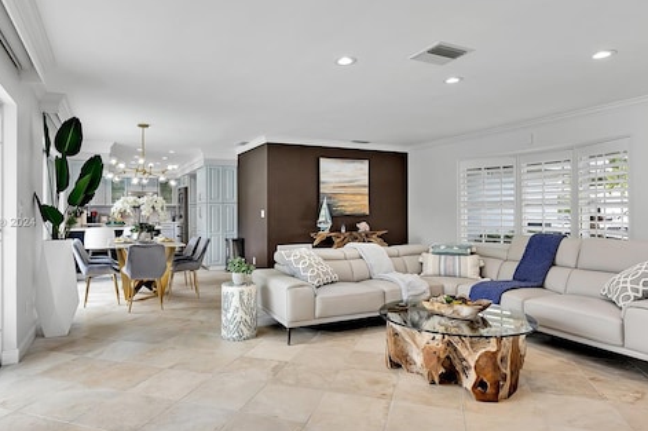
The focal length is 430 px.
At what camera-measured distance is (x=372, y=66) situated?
3.80 meters

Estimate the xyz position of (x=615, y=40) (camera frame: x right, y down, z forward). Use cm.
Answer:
(215, -129, 332)

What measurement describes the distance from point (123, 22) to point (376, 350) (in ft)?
10.5

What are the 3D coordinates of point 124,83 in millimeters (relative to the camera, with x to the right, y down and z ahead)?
(-1969, -1299, 4111)

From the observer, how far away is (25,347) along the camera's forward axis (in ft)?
11.4

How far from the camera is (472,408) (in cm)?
268

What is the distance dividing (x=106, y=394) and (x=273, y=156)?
15.4ft

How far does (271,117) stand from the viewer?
561 cm

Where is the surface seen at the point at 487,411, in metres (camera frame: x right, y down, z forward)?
(0.99, 1.19, 2.64)

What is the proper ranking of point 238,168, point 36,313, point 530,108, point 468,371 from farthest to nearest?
point 238,168 → point 530,108 → point 36,313 → point 468,371

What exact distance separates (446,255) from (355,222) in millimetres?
2448

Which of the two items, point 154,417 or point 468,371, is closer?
point 154,417

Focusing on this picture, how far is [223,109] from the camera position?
5172 millimetres

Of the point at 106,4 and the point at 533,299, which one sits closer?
the point at 106,4

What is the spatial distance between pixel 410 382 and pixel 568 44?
2.78 metres

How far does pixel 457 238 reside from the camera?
7.14 m

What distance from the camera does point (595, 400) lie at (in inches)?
111

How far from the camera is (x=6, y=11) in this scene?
8.36 ft

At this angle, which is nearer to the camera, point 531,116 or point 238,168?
point 531,116

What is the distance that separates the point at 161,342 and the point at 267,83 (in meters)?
2.67

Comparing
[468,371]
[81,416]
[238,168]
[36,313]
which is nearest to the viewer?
[81,416]

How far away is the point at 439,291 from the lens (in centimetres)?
493

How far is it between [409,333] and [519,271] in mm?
2155
